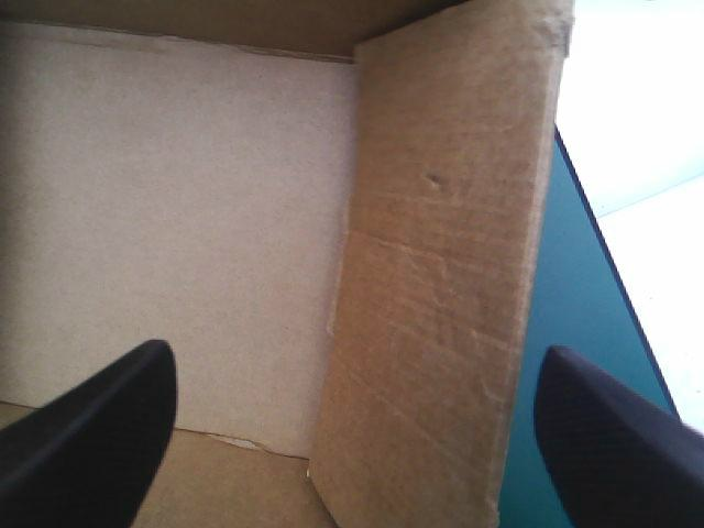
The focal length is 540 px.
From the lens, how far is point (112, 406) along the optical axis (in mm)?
93

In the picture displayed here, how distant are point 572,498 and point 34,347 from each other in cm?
24.6

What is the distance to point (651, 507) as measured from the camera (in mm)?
79

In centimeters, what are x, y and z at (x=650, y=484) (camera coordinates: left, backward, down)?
(-4.4, -8.0, 3.6)

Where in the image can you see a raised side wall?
[440, 276]

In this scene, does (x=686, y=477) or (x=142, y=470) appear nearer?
(x=686, y=477)

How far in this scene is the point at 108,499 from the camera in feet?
0.304

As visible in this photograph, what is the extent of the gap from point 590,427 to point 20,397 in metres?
0.262

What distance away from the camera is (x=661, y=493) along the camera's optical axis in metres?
0.077

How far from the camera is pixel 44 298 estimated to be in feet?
0.847

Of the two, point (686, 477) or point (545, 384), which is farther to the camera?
point (545, 384)

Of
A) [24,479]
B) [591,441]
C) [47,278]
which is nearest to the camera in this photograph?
[24,479]

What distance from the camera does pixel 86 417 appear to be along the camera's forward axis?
0.086 meters

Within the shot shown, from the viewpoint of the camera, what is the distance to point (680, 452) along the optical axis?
79 mm

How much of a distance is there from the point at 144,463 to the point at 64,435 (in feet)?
0.099

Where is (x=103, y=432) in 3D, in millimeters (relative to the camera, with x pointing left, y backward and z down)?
(41, -90, 32)

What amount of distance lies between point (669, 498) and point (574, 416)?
29mm

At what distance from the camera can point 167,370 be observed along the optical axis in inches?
4.59
